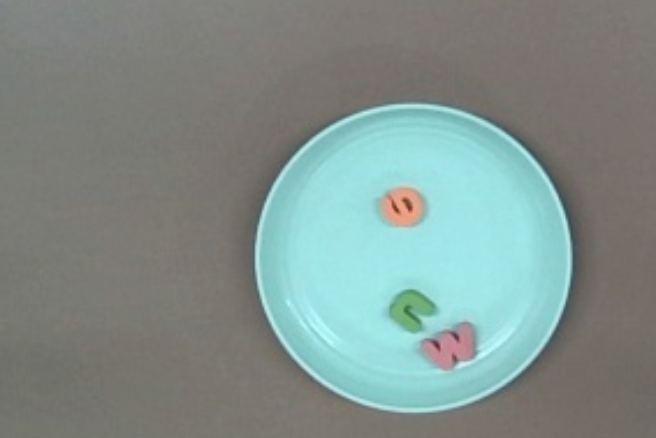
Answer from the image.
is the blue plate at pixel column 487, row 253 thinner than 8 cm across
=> No.
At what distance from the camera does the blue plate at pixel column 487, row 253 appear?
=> Looks like 57.9 cm.
